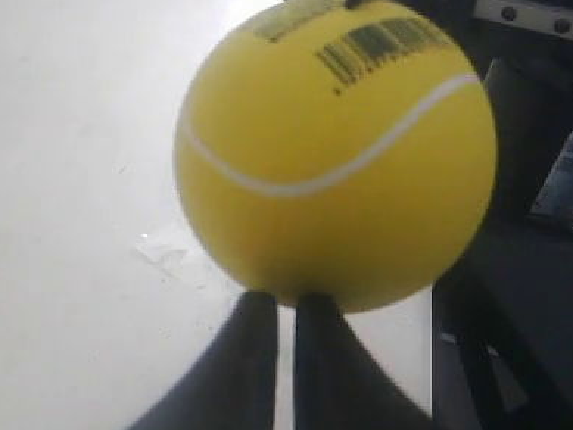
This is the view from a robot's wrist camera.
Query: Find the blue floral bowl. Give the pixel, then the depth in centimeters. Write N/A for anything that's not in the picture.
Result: N/A
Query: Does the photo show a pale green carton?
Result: no
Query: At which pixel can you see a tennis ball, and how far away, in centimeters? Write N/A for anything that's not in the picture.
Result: <338, 152>, 11.9 centimeters
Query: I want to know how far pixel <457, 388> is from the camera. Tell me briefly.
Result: From the lens, pixel <457, 388> is about 36.0 centimeters away.
